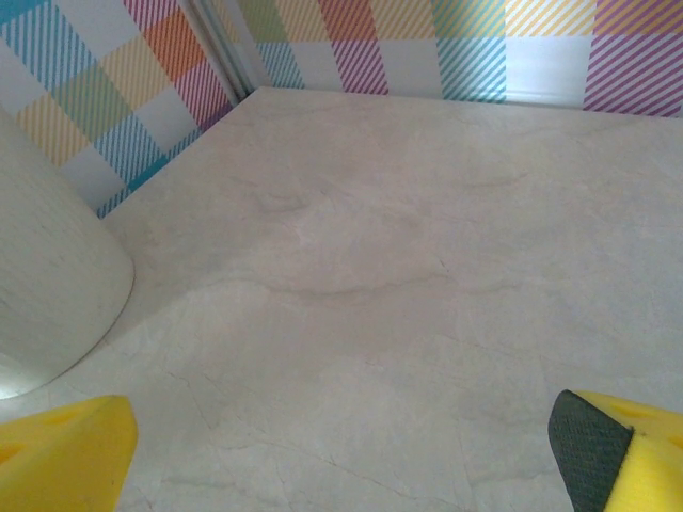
The surface at (36, 243) is how far from the camera? Use a full sentence.
Answer: The distance from the camera to the surface at (36, 243) is 15.0 inches.
Next, the distance between the surface at (513, 465) and the surface at (424, 109). Use a full sentence.
Answer: A straight line from the surface at (513, 465) to the surface at (424, 109) would be 17.7 inches long.
Distance of the surface at (424, 109) from the lens? Use a full sentence.
Answer: Along the camera's viewing axis, the surface at (424, 109) is 22.2 inches out.
Need depth of the surface at (203, 418) from the camera. Use a full sentence.
Answer: Along the camera's viewing axis, the surface at (203, 418) is 13.9 inches out.
What's the distance to the surface at (469, 157) from the camera position? Use a full sentence.
Answer: The camera is separated from the surface at (469, 157) by 18.5 inches.
In the actual world, the surface at (30, 213) is how far from the surface at (203, 418)? Use a full sentence.
Answer: The segment joining the surface at (30, 213) and the surface at (203, 418) has a length of 9.5 inches.
I'd like to know the distance between the surface at (36, 243) and the surface at (197, 294). Use a full sentence.
Answer: The surface at (36, 243) and the surface at (197, 294) sit about 6.1 inches from each other.
